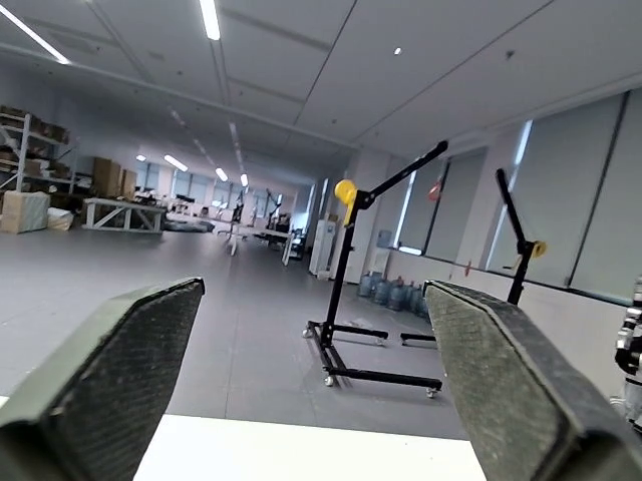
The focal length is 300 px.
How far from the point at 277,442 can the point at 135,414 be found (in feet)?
1.38

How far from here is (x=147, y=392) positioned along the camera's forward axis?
68 mm

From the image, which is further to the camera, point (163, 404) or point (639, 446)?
point (163, 404)

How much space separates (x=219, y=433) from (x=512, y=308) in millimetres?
454

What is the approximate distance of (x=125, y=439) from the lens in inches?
2.37

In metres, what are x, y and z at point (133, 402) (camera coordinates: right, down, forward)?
(-0.039, 0.029, 0.063)

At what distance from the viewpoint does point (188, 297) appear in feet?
0.28

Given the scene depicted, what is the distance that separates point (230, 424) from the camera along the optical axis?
1.447ft

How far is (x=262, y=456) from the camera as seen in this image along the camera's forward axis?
0.40 metres

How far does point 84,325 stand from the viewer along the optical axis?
60 mm

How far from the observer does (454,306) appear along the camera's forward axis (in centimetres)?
8.0

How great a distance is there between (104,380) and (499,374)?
0.08m

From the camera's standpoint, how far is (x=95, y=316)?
63 mm

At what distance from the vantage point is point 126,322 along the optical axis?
0.06 m

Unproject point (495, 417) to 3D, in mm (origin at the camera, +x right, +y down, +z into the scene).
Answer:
(36, 33, 64)

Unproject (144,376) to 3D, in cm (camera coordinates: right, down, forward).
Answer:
(-3.9, 2.5, 6.7)

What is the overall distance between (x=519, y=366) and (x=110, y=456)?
3.05 inches
